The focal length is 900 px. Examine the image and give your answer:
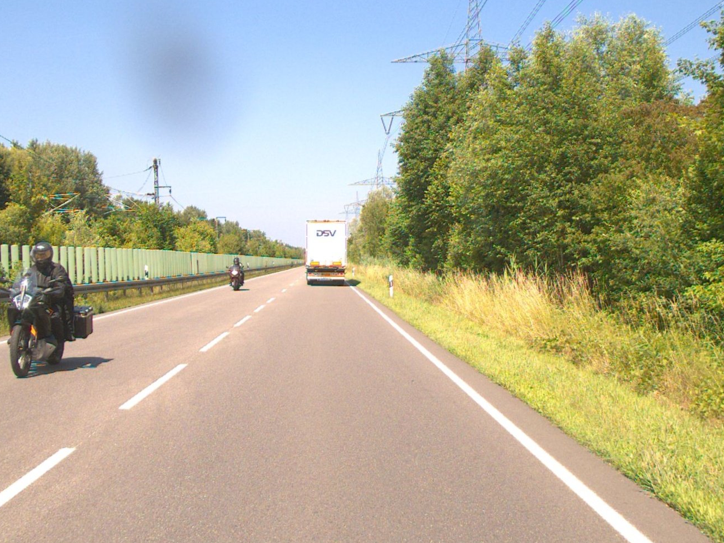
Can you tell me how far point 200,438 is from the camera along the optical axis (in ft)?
25.6

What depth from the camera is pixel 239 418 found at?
877cm

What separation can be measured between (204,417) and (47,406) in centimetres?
183

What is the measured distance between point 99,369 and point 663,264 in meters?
10.3

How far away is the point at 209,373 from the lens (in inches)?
486

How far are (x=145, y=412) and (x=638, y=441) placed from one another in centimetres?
482

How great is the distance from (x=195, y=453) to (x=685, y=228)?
1331cm

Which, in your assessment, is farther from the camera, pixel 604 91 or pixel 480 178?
pixel 480 178

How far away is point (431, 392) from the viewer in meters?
10.7

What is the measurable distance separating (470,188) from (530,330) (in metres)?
15.3

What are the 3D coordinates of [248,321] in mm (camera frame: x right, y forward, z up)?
(-2914, 22956, -1226)

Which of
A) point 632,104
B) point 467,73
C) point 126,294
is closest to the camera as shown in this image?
point 632,104

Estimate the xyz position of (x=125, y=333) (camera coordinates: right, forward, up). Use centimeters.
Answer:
(-502, 1895, -126)

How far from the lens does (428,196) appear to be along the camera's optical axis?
42335 mm

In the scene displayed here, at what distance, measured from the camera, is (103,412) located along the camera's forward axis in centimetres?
897

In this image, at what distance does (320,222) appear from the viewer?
2184 inches

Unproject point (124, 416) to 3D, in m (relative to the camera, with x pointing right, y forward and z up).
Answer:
(-2.35, 8.84, -1.36)

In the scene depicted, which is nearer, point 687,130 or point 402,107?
point 687,130

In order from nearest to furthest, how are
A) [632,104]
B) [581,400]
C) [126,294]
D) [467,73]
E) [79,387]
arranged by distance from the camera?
[581,400], [79,387], [632,104], [126,294], [467,73]

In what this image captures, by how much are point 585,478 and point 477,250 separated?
95.7 feet

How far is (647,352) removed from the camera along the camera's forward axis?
39.6ft

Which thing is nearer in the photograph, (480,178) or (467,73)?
(480,178)

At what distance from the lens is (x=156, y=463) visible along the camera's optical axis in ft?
22.2
